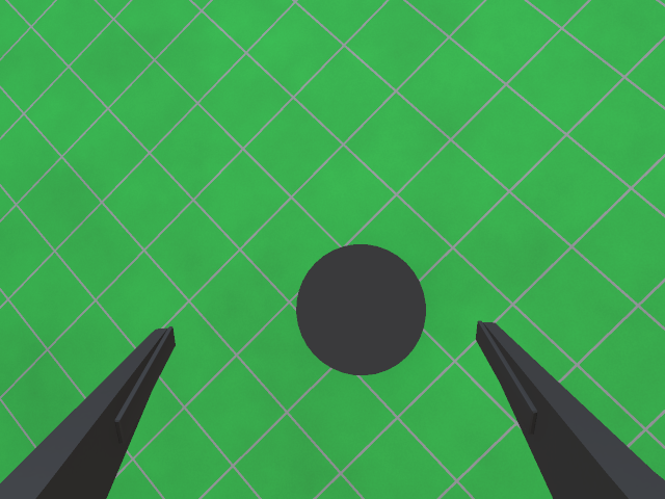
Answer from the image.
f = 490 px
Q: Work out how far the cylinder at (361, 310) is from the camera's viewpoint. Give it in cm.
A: 18.5
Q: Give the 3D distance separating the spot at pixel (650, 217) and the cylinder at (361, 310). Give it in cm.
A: 15.7
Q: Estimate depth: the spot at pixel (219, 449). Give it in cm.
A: 25.7
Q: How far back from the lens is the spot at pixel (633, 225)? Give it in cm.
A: 23.6
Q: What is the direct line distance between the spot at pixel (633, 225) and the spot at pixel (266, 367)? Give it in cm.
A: 19.7
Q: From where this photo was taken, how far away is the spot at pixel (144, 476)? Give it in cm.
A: 26.2
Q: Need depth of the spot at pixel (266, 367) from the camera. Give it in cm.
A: 25.8
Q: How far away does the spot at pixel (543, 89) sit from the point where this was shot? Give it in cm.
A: 25.1
